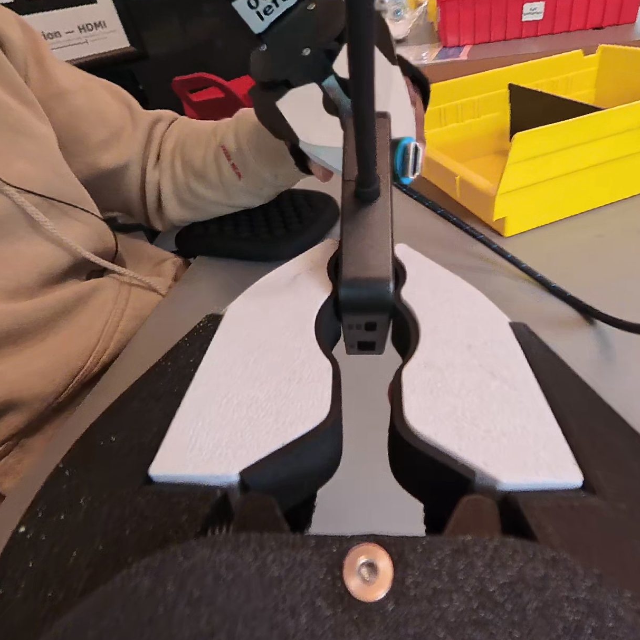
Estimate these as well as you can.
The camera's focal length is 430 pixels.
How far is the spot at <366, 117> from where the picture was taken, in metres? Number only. 0.09
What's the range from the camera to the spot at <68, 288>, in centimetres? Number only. 37
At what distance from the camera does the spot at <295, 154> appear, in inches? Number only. 10
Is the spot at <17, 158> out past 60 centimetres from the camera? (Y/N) N.
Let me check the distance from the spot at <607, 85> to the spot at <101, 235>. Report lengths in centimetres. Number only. 61
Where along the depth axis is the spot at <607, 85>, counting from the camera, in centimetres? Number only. 48
